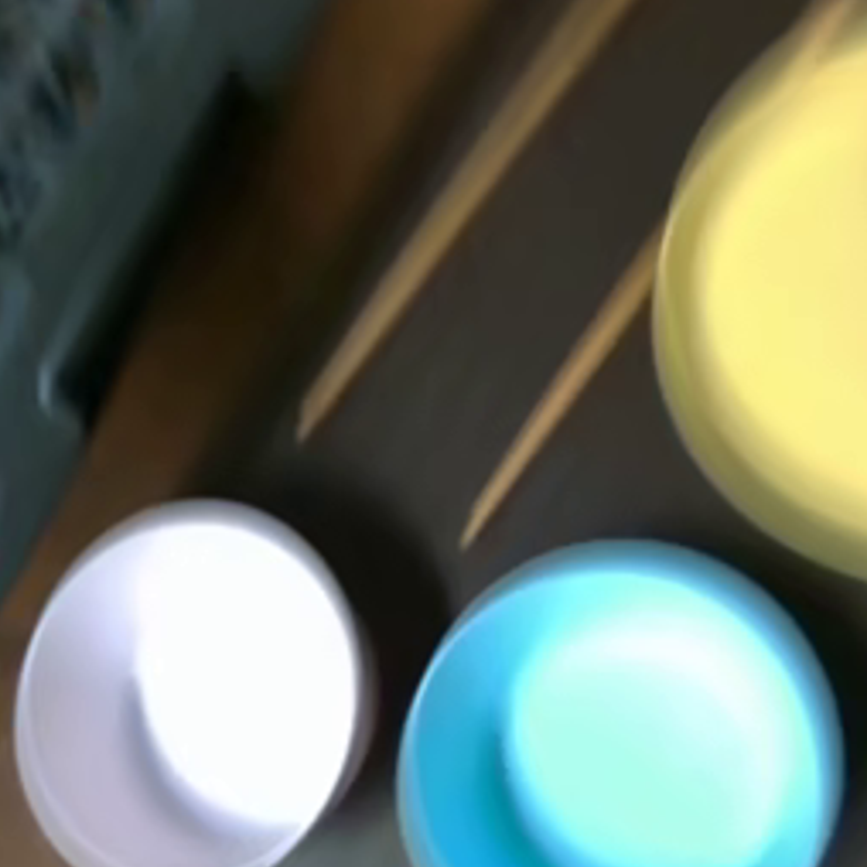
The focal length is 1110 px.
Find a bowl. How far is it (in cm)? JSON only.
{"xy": [619, 752], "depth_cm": 35.2}
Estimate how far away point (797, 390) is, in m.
0.36
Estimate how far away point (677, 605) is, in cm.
32.7
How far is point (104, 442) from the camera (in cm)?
43.2
